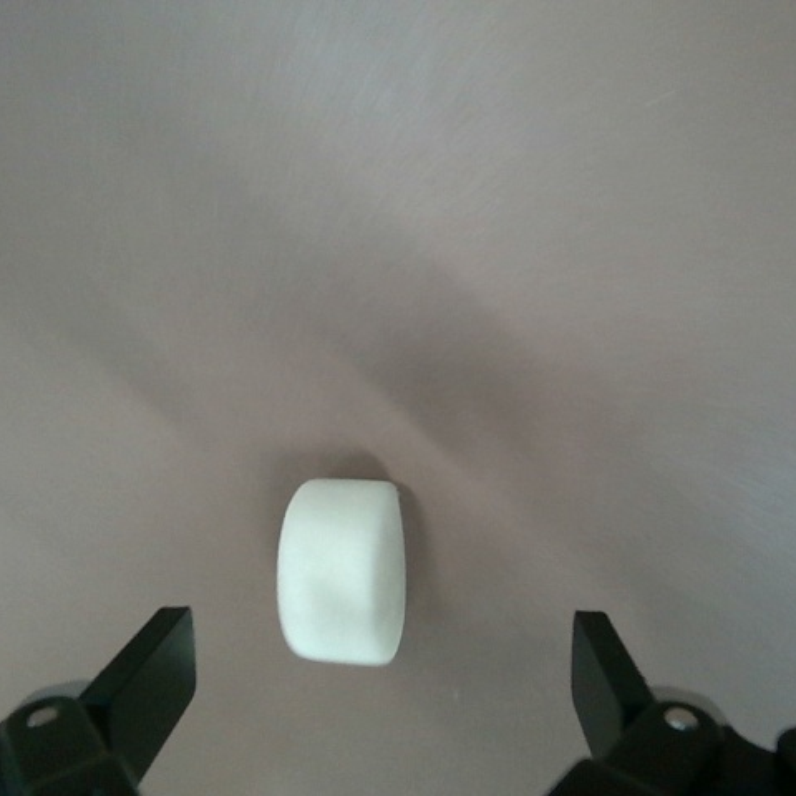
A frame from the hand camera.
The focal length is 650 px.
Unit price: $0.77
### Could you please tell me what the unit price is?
The unit price is $0.77.

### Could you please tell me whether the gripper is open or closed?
The gripper is open.

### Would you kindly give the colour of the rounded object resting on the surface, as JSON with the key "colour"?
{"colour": "white"}

### Is the spot at 340,569 left or right of the gripper, and by how much in meters? Just the number. Use signs: + is right.
-0.015

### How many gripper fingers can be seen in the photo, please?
Two fingers

